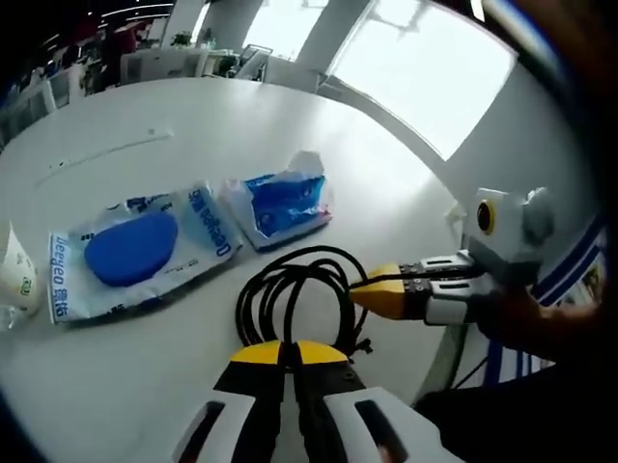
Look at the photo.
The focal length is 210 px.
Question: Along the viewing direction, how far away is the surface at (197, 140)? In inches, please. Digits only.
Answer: 12.2

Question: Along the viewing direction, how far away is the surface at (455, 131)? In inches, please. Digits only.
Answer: 49.2

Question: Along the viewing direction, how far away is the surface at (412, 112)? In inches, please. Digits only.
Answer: 58.9

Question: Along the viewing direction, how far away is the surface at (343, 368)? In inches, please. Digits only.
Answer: 2.9

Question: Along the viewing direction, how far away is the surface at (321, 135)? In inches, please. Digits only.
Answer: 18.8

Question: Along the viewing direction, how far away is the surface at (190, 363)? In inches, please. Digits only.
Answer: 5.7

